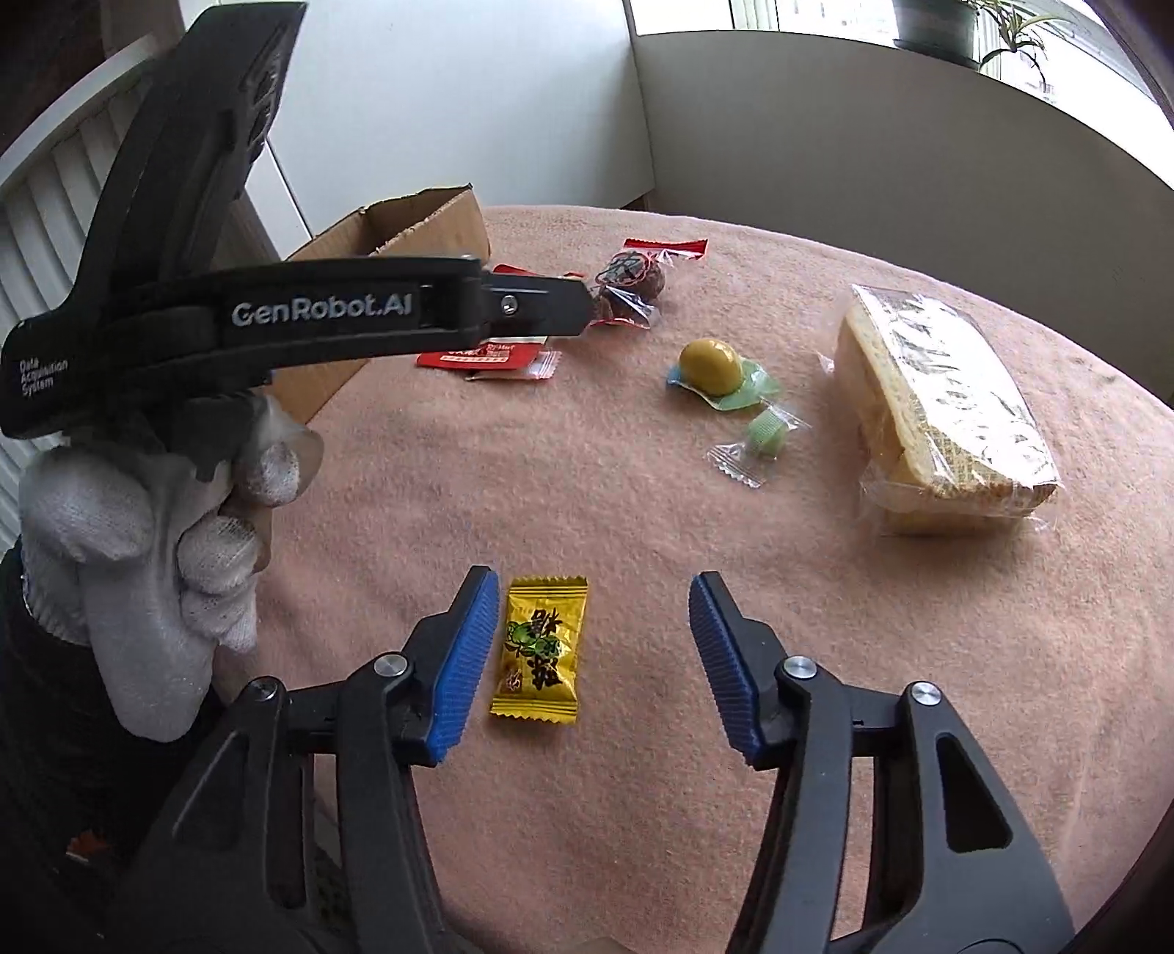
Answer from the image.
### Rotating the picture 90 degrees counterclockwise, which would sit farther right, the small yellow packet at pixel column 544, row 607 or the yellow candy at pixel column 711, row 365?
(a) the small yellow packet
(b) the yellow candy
(a)

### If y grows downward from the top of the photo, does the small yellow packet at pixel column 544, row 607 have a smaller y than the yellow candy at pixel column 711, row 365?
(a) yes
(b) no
(b)

